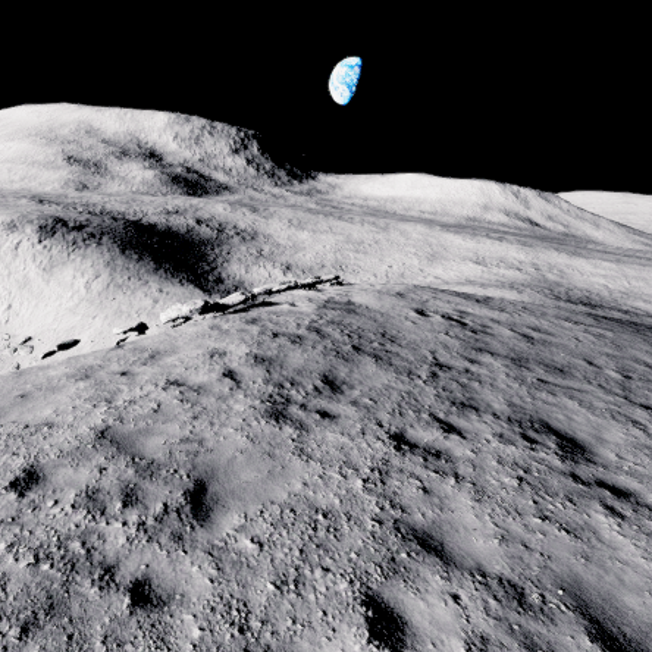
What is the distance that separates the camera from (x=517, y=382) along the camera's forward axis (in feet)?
32.8

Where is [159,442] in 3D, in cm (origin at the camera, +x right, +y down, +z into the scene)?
(-223, 158, 620)

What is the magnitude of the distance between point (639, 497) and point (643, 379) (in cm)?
620

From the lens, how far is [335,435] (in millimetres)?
6876

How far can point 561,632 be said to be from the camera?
3851mm

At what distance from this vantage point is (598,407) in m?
9.03

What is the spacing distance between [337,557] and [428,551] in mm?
950

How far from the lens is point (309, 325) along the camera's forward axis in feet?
42.9

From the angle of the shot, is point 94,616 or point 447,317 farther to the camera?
point 447,317

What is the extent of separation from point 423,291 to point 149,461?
699 inches

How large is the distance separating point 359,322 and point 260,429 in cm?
754

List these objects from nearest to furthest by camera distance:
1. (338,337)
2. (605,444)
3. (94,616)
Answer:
1. (94,616)
2. (605,444)
3. (338,337)

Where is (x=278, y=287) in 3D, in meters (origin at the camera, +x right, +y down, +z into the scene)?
(-2.08, -1.62, 20.54)

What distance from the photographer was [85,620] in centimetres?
352

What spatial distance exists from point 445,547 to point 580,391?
6.61m

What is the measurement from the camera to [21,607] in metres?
3.58

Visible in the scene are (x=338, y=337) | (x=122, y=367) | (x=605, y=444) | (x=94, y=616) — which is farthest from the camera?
(x=338, y=337)

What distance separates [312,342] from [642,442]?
6.84m

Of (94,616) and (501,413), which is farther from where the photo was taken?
(501,413)

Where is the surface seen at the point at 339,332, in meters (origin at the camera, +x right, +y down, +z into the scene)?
(0.37, 0.22, 12.58)

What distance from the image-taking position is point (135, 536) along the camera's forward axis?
445cm

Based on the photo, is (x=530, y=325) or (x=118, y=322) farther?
(x=118, y=322)

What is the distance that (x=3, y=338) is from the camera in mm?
57107
